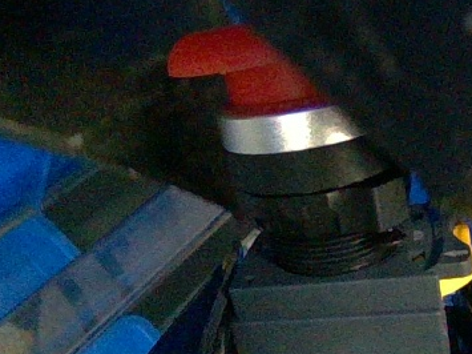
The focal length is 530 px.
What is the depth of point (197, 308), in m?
0.078
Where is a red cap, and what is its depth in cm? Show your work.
Pixel: (265, 84)
Opposite edges: (184, 37), (304, 105)
Apparent size = √((304 − 184)² + (105 − 37)²) = 138 px
Physical size ≈ 1.8 cm
Distance from the camera = focal length × physical size / apparent size = 530 × 1.8 / 138 = 6.9 cm
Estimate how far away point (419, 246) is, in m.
0.078
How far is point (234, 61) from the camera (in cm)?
6.8
